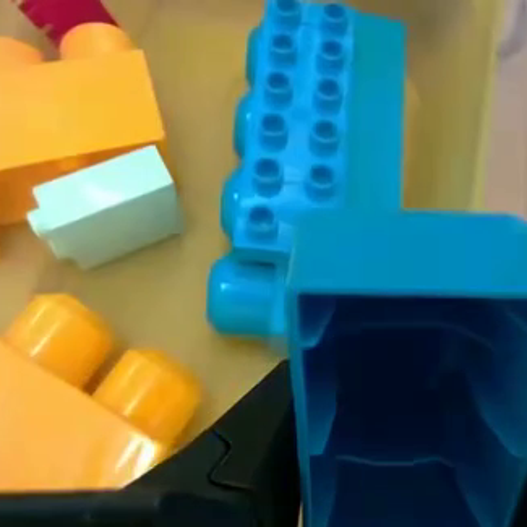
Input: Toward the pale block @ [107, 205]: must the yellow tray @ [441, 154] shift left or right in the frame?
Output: left
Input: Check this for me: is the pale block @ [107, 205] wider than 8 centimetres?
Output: No
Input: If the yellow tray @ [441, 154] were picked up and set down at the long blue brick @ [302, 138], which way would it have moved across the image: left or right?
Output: left
